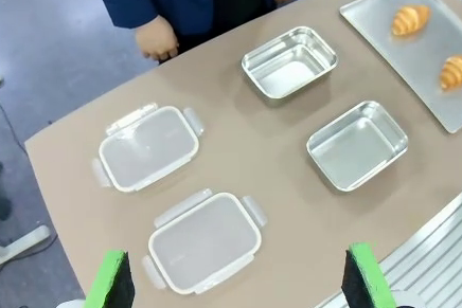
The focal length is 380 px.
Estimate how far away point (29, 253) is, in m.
1.552
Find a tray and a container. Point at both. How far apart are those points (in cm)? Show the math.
Tray: pixel (419, 55), depth ~ 84.5 cm
Container: pixel (209, 237), depth ~ 68.5 cm
Offset in the image plane ~ 62.7 cm
Depth offset = 84.5 - 68.5 = 16.0 cm
Distance = sqrt(offset in the image plane**2 + depth offset**2) = sqrt(62.7**2 + 16.0**2) = 64.7 cm
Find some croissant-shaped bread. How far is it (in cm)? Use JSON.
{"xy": [411, 18], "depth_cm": 83.7}
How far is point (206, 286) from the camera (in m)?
0.649
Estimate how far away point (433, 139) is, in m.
0.757
